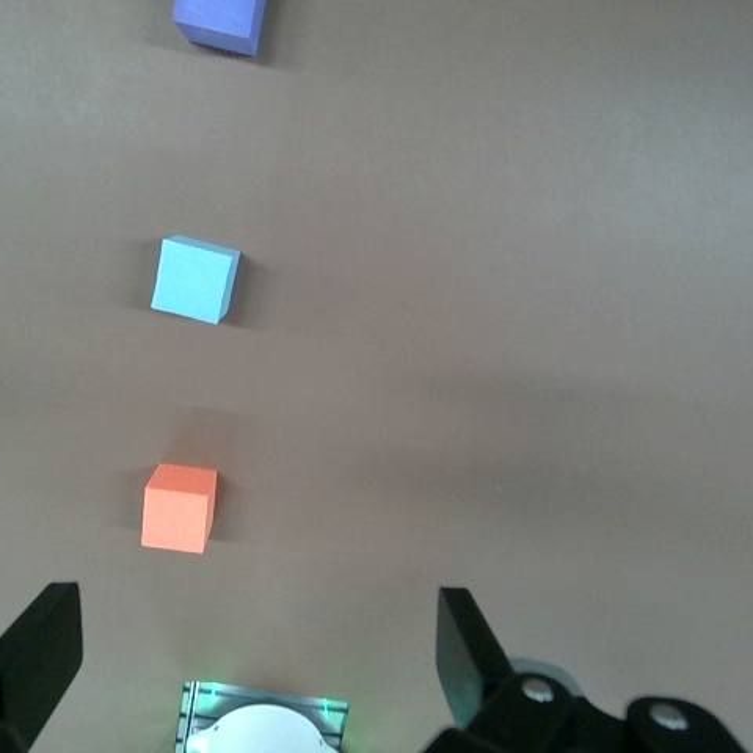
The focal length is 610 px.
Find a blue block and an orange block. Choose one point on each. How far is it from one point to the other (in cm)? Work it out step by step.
Blue block: at (193, 280), depth ≈ 51.2 cm
Orange block: at (179, 505), depth ≈ 57.5 cm
Difference in the image plane ≈ 20.5 cm
Depth difference = 57.5 − 51.2 = 6.3 cm
Straight-line distance = √(difference in the image plane² + depth difference²) = √(20.5² + 6.3²) = 21.4 cm
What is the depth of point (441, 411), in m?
0.607
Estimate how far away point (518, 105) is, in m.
0.529
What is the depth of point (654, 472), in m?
0.625
